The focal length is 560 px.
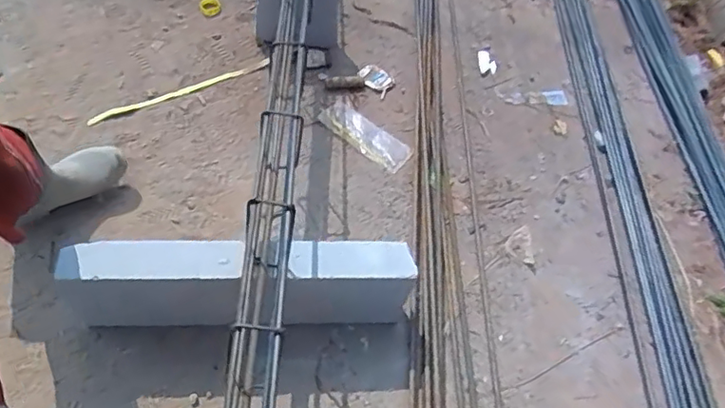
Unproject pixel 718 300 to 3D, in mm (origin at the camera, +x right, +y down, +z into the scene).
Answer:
(757, 209, 1261)

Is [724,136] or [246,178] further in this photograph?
[724,136]

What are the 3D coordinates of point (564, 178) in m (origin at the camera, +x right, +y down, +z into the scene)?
(0.495, -0.060, 1.445)

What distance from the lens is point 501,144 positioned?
148.3 centimetres

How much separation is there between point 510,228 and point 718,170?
0.57 meters

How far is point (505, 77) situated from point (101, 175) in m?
1.12

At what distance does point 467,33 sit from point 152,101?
93.9 cm

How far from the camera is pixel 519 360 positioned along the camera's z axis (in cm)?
111.5

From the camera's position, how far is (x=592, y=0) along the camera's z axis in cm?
191.9

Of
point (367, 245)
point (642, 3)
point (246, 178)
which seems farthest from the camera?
point (642, 3)

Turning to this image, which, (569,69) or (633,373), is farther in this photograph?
(569,69)

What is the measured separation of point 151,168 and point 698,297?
1.27m

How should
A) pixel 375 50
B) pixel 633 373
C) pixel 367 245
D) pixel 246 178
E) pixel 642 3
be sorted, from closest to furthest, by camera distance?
1. pixel 367 245
2. pixel 633 373
3. pixel 246 178
4. pixel 375 50
5. pixel 642 3

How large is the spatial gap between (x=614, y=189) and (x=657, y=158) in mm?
205

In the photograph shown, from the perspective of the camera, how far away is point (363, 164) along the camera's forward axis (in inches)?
54.08

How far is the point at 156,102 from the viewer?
1379mm

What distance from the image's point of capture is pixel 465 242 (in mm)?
1275

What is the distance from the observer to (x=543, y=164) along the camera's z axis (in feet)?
4.78

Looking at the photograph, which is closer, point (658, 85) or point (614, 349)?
point (614, 349)

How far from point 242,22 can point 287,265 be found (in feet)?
3.00

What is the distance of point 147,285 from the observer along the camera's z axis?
1131 mm

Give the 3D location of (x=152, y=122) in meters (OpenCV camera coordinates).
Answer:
(-0.519, -0.200, 1.359)

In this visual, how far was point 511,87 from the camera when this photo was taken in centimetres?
163.3
